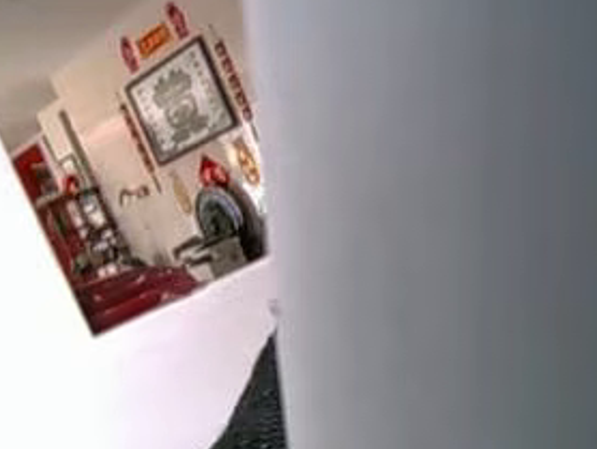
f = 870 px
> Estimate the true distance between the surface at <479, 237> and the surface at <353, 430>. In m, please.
The surface at <479, 237> and the surface at <353, 430> sit about 0.019 m from each other.
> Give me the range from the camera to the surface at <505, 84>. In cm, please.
From the viewpoint of this photo, the surface at <505, 84> is 4.6 cm away.
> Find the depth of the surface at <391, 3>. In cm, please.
The surface at <391, 3> lies at roughly 4.8 cm from the camera.
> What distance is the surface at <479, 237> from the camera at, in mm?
The surface at <479, 237> lies at roughly 50 mm from the camera.
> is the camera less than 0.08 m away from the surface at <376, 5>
yes
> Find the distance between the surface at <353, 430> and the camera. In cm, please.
Along the camera's viewing axis, the surface at <353, 430> is 6.1 cm out.
